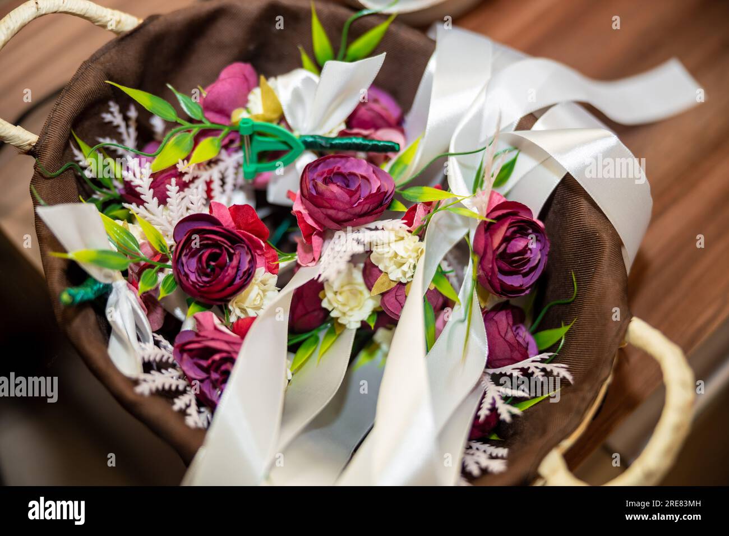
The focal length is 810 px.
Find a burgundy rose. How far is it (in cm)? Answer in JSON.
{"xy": [337, 198], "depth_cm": 36.2}
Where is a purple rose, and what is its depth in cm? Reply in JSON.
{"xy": [510, 248], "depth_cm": 36.5}
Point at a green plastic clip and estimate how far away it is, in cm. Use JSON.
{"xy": [293, 145], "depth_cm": 41.7}
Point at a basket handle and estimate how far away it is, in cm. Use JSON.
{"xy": [665, 426], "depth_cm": 34.2}
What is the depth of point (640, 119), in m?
0.476
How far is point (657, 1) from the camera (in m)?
0.529
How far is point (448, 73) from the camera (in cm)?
41.4
